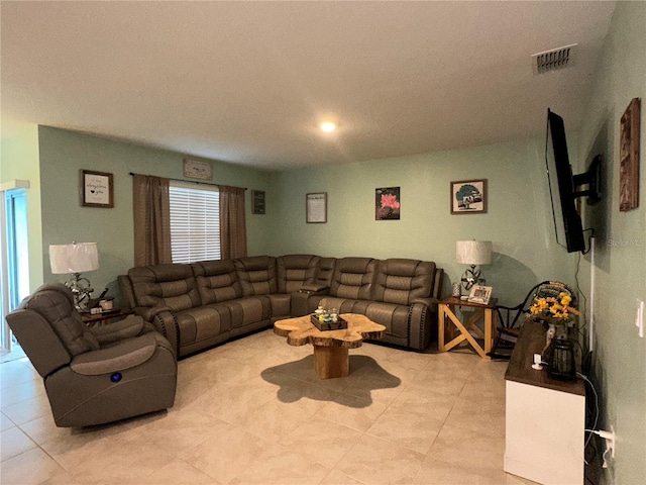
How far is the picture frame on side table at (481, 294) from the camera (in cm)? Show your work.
Endpoints: (469, 292), (491, 296)
Actual size ≈ 24.8 cm
Apparent size = √((491 − 469)² + (296 − 292)²) = 22 px
Focal length ≈ 340 px
Depth = focal length × actual size / apparent size = 340 × 24.8 / 22 = 383.3 cm
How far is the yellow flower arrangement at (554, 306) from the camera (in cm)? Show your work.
Endpoints: (529, 311), (579, 311)
Actual size ≈ 30.6 cm
Apparent size = 579 − 529 = 50 px
Depth = focal length × actual size / apparent size = 340 × 30.6 / 50 = 208.1 cm
